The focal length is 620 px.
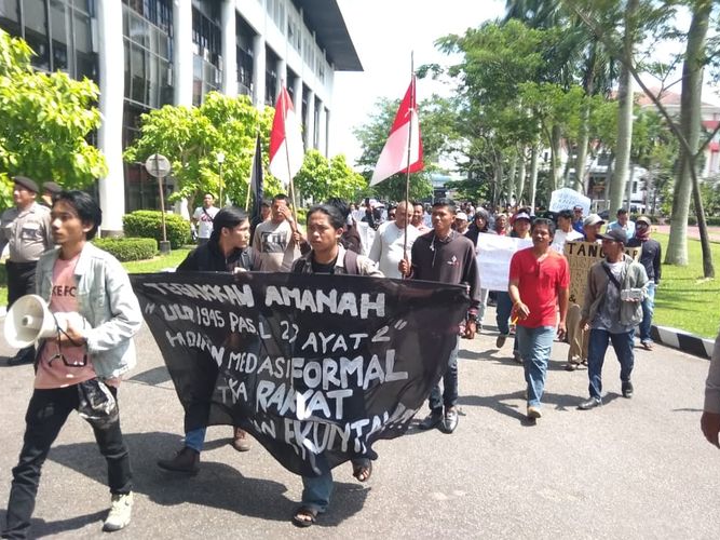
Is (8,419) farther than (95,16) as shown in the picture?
No

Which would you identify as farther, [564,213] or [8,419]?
[564,213]

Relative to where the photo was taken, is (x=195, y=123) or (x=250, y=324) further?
(x=195, y=123)

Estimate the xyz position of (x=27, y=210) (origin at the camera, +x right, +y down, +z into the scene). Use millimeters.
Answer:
(-2989, -538, 5617)

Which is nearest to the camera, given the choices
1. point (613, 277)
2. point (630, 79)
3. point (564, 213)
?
point (613, 277)

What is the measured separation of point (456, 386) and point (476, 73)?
799 inches

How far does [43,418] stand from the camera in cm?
295

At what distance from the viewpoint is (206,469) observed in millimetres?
3878

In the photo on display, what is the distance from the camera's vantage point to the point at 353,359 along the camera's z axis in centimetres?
341

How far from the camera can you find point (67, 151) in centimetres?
847

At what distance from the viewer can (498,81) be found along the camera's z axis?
2318cm

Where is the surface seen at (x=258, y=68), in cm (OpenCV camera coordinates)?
(-588, -1167, 3598)

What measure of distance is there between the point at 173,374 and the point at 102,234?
18.3 meters

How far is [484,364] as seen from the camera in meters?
7.06

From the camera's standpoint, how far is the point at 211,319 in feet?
12.0

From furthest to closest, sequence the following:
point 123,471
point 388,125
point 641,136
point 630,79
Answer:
point 388,125 → point 641,136 → point 630,79 → point 123,471

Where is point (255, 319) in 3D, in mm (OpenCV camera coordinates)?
(-590, 277, 3501)

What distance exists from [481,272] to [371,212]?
1590cm

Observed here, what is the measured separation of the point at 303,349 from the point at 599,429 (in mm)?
2850

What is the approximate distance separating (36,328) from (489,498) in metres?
2.59

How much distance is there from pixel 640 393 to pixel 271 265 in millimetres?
3869

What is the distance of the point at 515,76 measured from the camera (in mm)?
22954

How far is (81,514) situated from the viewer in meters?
3.28
